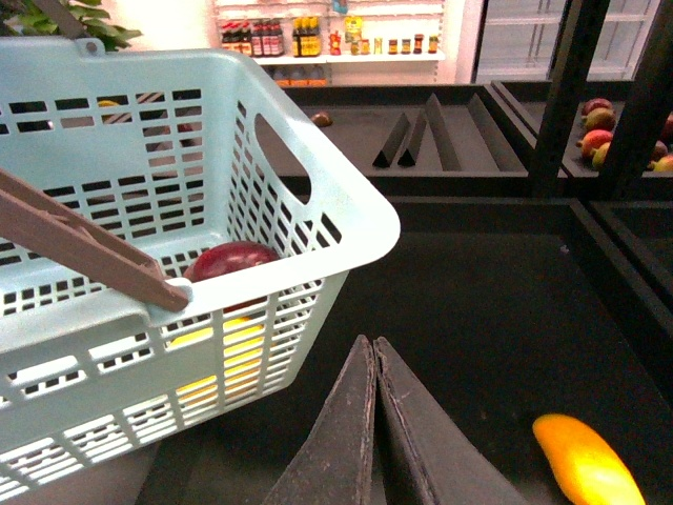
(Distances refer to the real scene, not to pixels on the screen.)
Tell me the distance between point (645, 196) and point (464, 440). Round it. approx. 100 cm
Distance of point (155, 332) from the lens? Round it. approx. 19 cm
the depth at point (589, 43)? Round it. approx. 66 cm
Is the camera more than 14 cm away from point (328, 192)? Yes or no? yes
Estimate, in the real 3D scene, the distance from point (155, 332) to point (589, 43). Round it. approx. 77 cm
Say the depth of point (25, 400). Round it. approx. 18 cm
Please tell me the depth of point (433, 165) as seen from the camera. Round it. approx. 108 cm
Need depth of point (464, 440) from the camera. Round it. approx. 7 cm
